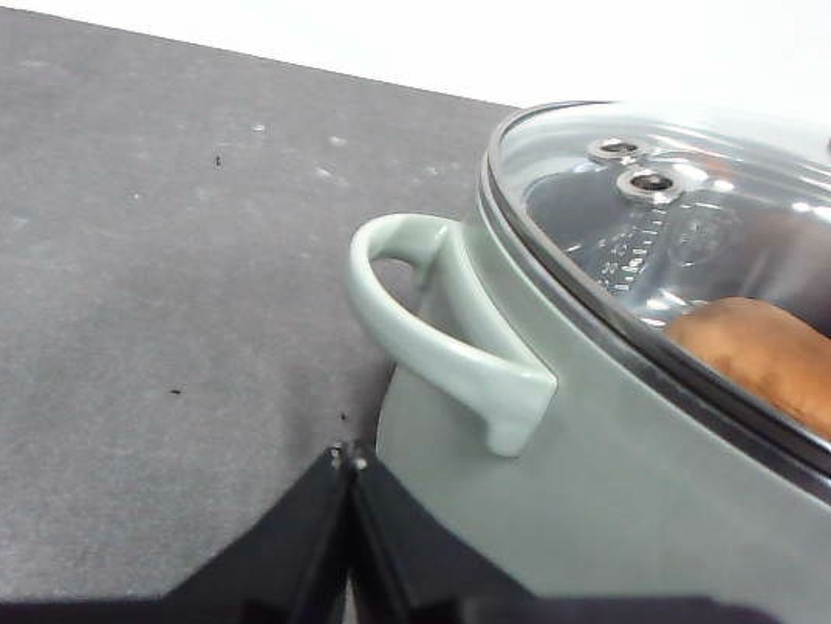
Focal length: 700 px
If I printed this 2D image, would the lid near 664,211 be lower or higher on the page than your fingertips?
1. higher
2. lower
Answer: 1.
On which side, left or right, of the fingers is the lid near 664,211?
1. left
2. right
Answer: 2.
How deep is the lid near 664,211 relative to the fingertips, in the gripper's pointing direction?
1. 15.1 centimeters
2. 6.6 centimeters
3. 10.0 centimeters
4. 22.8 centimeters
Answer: 1.
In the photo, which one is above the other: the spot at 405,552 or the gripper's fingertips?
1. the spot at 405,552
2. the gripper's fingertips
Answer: 2.
